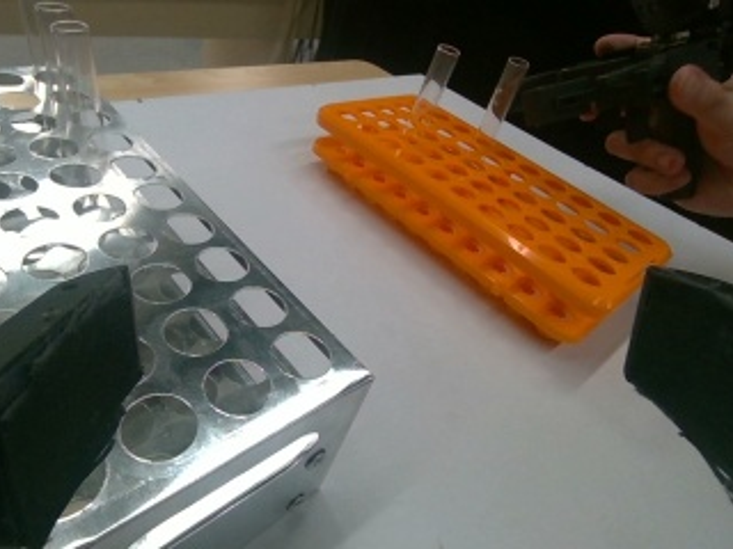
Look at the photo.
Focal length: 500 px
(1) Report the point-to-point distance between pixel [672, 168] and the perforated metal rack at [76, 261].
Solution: roughly 15 in
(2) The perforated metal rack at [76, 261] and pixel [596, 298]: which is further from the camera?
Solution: Looks like pixel [596, 298].
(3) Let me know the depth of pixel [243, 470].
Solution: 5 in or so.
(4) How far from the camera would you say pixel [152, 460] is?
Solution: 5 in.
